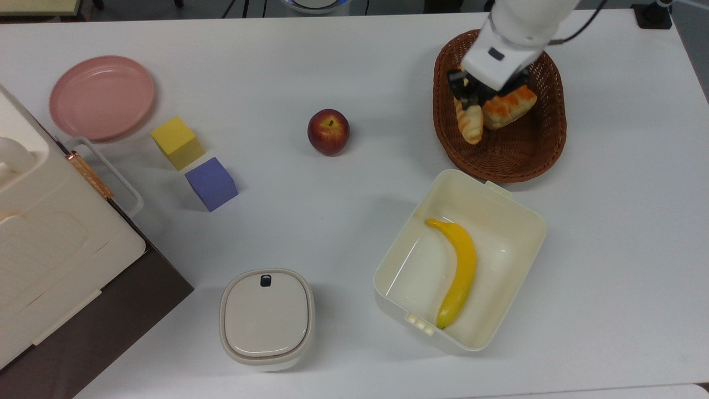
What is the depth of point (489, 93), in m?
0.80
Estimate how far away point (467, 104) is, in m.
0.83
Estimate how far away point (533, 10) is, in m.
0.56
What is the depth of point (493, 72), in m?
0.64
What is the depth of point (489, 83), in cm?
64.4
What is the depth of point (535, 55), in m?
0.65
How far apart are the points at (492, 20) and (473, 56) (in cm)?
4.9
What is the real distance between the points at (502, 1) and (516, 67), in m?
0.08
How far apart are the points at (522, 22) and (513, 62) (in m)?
0.06
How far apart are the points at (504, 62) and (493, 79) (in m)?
0.03
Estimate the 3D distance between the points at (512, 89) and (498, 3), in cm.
21.0
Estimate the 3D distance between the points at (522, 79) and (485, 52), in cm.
16.2
